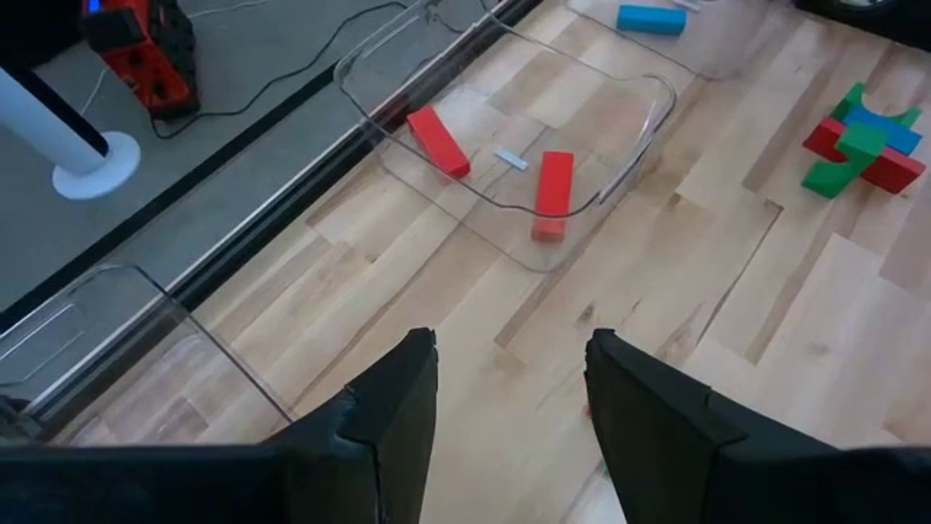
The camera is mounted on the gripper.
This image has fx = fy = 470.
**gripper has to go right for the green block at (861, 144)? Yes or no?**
Yes

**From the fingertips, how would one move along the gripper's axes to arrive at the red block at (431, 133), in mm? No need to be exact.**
left 50 / up 20 / forward 394

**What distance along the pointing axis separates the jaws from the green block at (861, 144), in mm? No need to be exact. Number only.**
302

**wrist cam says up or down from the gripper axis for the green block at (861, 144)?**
up

